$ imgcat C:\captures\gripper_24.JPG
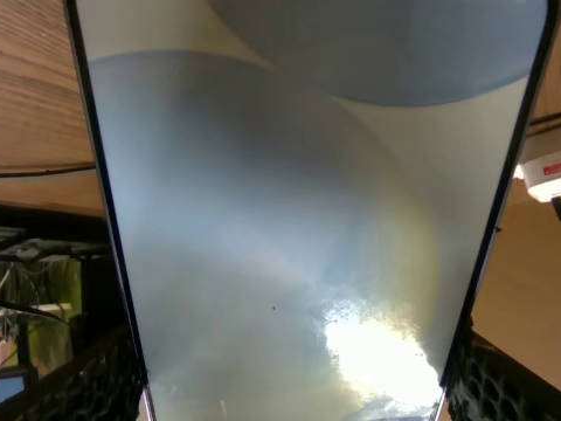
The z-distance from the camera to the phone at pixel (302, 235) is 7.3 cm.
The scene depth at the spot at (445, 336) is 8.1 cm.
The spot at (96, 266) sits 39.6 cm from the camera.
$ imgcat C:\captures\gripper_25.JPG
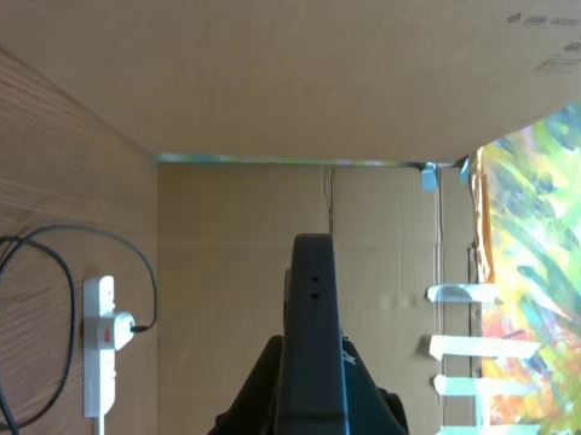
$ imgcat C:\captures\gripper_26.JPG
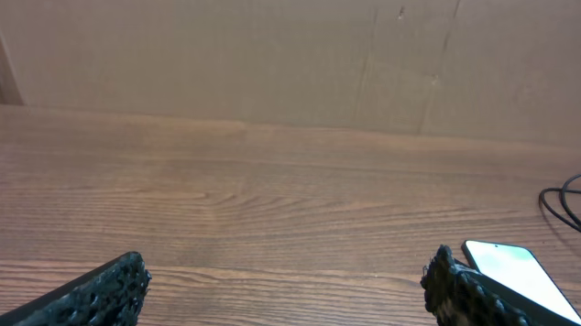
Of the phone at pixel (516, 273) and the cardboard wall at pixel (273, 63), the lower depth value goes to the phone.
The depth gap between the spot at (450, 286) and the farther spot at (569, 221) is 32.6 cm.
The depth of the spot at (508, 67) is 58.0 cm.
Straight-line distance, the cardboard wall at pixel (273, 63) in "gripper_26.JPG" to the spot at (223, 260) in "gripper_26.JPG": 39.7 cm.
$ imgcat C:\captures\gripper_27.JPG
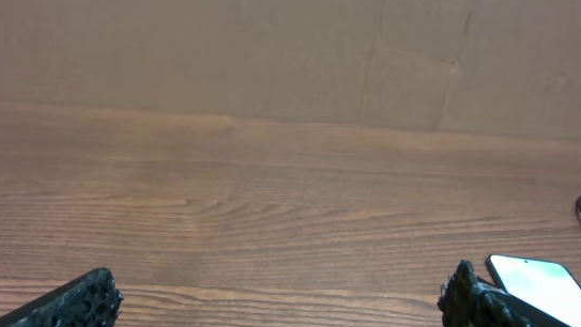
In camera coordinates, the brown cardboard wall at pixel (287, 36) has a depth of 56.5 cm.
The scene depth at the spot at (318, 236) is 36.4 cm.
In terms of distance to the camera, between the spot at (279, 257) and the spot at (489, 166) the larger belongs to the spot at (489, 166).
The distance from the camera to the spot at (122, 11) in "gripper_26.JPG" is 52.6 cm.
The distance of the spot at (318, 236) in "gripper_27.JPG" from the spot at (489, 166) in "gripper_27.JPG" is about 33.8 cm.
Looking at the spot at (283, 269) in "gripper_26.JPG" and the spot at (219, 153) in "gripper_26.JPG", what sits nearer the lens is the spot at (283, 269) in "gripper_26.JPG".
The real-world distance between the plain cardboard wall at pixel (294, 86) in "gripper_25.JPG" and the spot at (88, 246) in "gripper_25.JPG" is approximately 39.2 cm.
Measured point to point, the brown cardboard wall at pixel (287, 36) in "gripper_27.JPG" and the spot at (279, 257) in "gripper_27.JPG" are 37.7 cm apart.
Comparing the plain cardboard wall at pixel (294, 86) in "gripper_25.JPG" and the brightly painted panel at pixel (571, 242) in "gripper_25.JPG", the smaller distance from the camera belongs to the plain cardboard wall.
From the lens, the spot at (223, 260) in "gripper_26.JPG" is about 30.5 cm away.
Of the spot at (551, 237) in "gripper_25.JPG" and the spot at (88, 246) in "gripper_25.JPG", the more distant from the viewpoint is the spot at (551, 237) in "gripper_25.JPG".
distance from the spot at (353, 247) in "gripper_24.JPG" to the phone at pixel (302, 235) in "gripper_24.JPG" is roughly 1.0 cm
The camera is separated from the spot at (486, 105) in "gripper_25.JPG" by 60.4 cm.
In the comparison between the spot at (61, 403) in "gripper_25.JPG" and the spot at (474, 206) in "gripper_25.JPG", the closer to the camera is the spot at (61, 403) in "gripper_25.JPG".
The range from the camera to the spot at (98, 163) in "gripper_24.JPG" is 6.9 cm.
